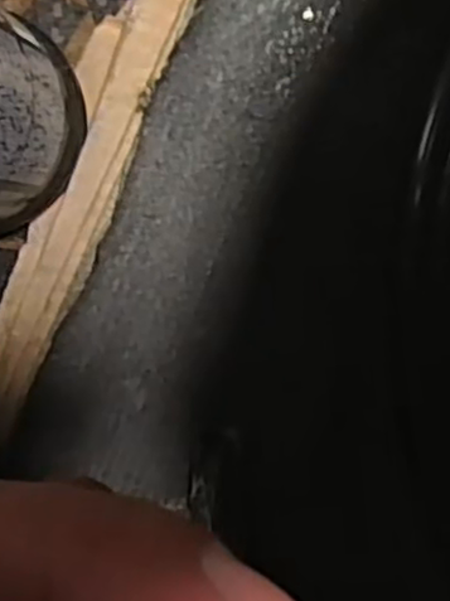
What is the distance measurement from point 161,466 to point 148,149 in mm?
116

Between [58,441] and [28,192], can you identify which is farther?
[58,441]

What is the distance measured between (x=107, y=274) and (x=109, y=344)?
0.026 meters

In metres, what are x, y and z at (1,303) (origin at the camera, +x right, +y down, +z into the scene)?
(-0.086, 0.001, 0.331)

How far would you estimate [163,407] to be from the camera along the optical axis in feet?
1.030

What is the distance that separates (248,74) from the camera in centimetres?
29.6

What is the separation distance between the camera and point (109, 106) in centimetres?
31.0

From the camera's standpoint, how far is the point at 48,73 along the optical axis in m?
0.280

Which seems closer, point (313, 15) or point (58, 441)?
point (313, 15)

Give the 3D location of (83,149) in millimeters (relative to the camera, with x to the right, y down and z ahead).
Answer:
(-52, -56, 314)

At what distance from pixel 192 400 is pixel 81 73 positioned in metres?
0.129

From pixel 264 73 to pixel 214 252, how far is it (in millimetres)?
66

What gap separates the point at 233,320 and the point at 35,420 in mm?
83

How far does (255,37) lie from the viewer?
29.5 centimetres

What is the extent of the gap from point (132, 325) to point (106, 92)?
0.281ft

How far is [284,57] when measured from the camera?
29.5cm

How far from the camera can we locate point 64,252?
1.037 feet

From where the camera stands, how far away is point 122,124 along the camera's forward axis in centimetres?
31.0

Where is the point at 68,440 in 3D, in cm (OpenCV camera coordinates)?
(-5.8, 5.2, 32.2)

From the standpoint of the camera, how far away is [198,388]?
31.2cm
